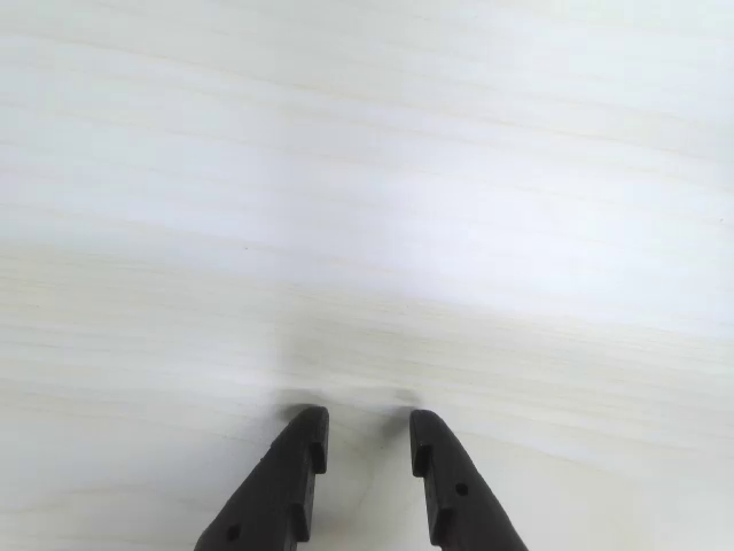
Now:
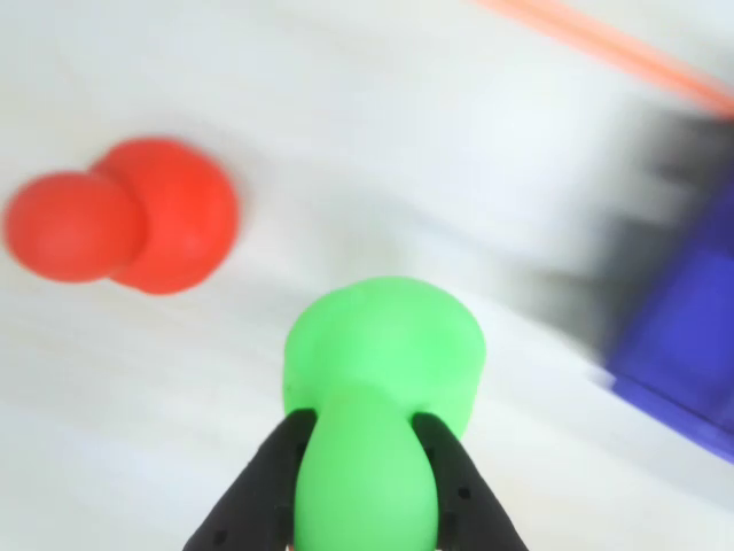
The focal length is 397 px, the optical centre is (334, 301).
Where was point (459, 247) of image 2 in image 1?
out of view
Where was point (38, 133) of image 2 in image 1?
out of view
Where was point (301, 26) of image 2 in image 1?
out of view
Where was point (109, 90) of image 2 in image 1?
out of view
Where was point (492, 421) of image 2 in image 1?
out of view
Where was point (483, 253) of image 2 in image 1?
out of view
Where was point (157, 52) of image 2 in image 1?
out of view
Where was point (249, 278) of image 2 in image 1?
out of view
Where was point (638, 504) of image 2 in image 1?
out of view
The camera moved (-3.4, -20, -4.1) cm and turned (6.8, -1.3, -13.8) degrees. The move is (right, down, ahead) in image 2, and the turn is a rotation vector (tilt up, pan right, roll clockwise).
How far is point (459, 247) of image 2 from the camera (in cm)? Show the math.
In image 1: out of view, so can't triangulate
Depth ≈ 18.2 cm
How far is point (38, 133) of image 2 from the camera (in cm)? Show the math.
In image 1: out of view, so can't triangulate
Depth ≈ 18.5 cm
